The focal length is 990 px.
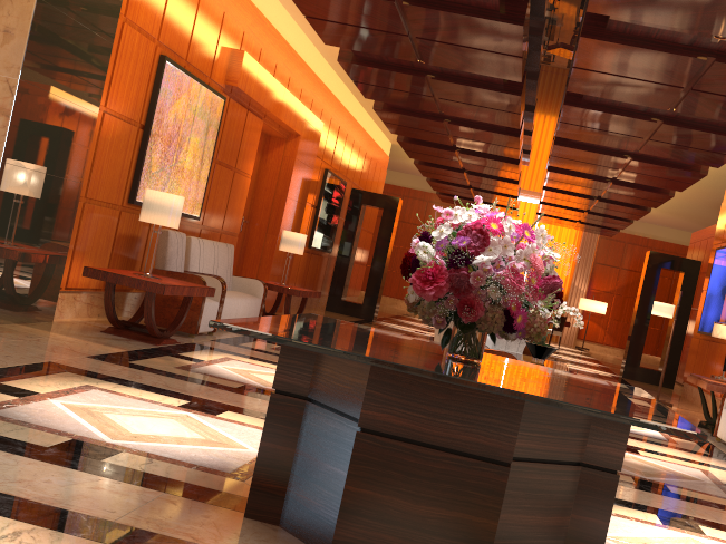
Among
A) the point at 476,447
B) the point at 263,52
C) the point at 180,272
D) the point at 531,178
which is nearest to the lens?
the point at 476,447

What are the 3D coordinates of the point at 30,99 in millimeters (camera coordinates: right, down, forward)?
(-2415, -1253, 7281)

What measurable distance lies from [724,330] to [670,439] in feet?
7.10

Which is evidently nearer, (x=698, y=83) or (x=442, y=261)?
(x=442, y=261)

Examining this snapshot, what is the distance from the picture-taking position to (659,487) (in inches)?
257

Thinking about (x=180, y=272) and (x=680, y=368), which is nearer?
(x=180, y=272)

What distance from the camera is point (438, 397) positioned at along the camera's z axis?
10.6 ft

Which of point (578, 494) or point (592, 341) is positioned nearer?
point (578, 494)

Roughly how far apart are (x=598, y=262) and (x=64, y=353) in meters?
25.2

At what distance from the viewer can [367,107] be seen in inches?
788

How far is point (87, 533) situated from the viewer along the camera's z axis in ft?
10.4

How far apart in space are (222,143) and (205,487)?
8.25 meters

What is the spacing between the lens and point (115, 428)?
4.79 meters

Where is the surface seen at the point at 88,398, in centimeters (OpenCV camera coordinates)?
(-149, 69, 541)

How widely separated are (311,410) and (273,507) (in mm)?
400

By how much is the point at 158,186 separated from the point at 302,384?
6729 mm

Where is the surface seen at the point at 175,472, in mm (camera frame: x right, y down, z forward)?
(-791, 847, 4198)

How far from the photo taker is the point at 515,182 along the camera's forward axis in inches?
776

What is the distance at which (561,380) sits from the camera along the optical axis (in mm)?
3909

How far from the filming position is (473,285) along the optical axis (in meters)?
3.64

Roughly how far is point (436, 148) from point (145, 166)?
27.1ft

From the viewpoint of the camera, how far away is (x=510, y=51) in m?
9.24

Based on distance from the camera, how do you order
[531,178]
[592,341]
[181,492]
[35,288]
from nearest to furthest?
1. [181,492]
2. [35,288]
3. [531,178]
4. [592,341]
